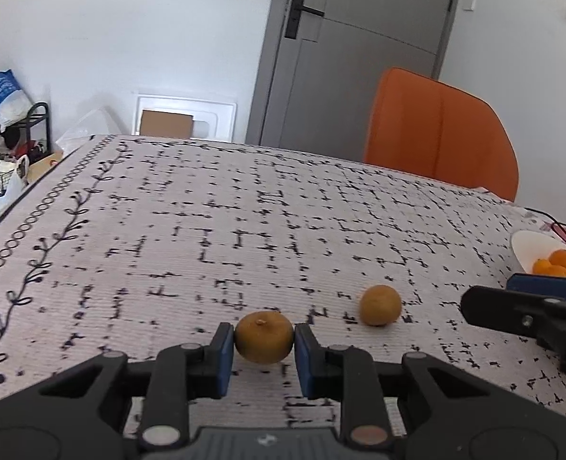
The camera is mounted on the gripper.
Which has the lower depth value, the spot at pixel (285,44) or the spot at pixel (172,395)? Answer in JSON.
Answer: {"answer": "spot at pixel (172,395)"}
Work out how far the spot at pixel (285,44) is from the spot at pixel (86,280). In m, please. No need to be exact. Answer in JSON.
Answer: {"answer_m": 1.53}
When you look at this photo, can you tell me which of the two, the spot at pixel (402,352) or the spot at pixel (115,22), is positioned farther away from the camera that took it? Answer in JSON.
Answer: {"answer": "spot at pixel (115,22)"}
